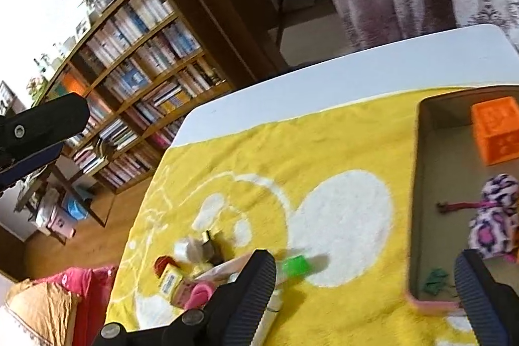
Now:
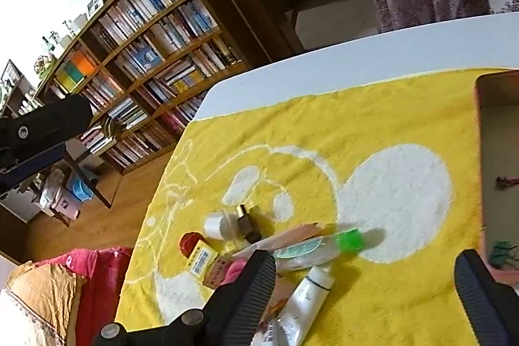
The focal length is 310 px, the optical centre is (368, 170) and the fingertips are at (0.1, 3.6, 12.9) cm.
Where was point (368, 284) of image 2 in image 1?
[312, 307]
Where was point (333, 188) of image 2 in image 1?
[286, 215]
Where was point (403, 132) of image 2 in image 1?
[352, 158]
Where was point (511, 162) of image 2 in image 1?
[457, 185]
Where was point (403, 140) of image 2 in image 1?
[352, 167]
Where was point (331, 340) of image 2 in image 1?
out of view
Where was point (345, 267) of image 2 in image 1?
[293, 290]
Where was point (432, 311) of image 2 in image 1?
[369, 334]
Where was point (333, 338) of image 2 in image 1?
out of view
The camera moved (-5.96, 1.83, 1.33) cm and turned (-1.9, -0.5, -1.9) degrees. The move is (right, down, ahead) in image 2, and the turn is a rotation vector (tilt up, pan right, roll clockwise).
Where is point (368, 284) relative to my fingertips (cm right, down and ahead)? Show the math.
Same point in image 1: (312, 307)
Lens distortion: too large to triangulate
Depth ≈ 28.3 cm
Right of the camera ≈ 0.0 cm
Down from the camera ≈ 10.9 cm
From the fingertips = (right, down, depth) - fingertips = (0.0, 10.9, 28.3) - (0.1, 3.6, 12.9) = (-0.1, 7.3, 15.4) cm
Between the fingers? no
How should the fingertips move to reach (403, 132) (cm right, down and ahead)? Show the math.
Same point in image 1: (352, 158)
Lens distortion: small
Corrected for the turn = (352, 158) rotated by (1.9, 0.5, 1.9) degrees = (355, 147)
Parallax in x = 355 - 403 = -48 px
Pixels from centre = 355 - 368 = -13 px
Depth = (focal length * move right - pixels from centre * move ahead) / parallax = (310 * (-5.96) - (-13) * 1.33) / (-48) = (-1847.6 - (-17.29)) / (-48) = -1830.31 / (-48) = 38.1 cm
Right of the camera = (x - centre x) * depth / focal length = (403 - 368) * 38.1 / 310 = 4.3 cm
Down from the camera = (y - centre y) * depth / focal length = (132 - 170) * 38.1 / 310 = -4.7 cm
From the fingertips = (right, down, depth) - fingertips = (4.3, -4.7, 38.1) - (0.1, 3.6, 12.9) = (4.2, -8.3, 25.2) cm
Between the fingers? no
